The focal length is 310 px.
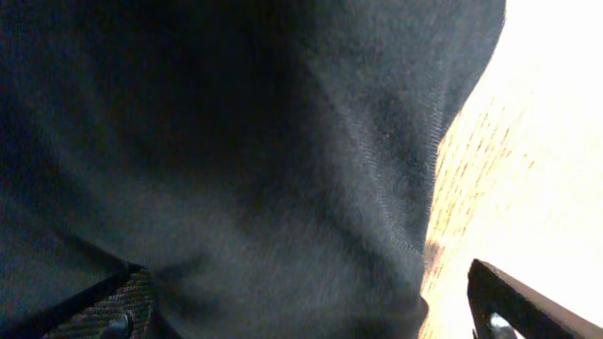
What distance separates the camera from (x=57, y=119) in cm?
8.8

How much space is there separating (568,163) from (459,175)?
0.032 meters

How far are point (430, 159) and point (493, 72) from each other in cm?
2.8

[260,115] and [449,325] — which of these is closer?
[260,115]

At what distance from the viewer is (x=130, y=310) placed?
8.2 cm

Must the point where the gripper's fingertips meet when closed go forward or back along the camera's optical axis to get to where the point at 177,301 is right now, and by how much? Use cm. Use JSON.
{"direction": "forward", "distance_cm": 2.2}

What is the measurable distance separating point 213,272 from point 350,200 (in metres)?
0.056

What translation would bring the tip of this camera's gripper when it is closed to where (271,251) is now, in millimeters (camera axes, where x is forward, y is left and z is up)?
(11, 9, 6)

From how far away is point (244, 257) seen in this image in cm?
10.7

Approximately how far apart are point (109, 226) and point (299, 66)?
0.082 m

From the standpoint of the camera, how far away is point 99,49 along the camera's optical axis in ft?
0.264

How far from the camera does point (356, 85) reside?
8.2cm

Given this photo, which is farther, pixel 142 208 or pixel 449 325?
pixel 449 325

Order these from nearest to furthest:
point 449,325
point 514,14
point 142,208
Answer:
point 514,14 < point 142,208 < point 449,325

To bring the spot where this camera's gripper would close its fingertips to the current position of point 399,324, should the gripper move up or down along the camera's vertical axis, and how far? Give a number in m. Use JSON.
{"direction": "down", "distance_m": 0.027}

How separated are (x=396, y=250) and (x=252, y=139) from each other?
6.1 cm

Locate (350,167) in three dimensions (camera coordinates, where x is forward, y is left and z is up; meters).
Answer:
(0.092, -0.016, 0.000)

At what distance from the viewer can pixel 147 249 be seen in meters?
0.106

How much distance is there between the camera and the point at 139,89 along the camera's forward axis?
8.5cm

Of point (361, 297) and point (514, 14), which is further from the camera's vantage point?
point (361, 297)

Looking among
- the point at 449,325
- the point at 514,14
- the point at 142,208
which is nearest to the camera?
the point at 514,14

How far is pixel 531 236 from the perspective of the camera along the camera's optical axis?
0.103 m

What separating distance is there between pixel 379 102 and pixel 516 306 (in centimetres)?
6.0

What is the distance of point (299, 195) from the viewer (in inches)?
3.83

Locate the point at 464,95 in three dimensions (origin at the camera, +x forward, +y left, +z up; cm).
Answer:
(8.2, -4.5, 2.0)

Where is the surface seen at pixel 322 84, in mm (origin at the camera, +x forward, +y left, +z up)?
(82, -6, 23)

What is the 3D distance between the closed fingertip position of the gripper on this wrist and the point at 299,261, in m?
0.013
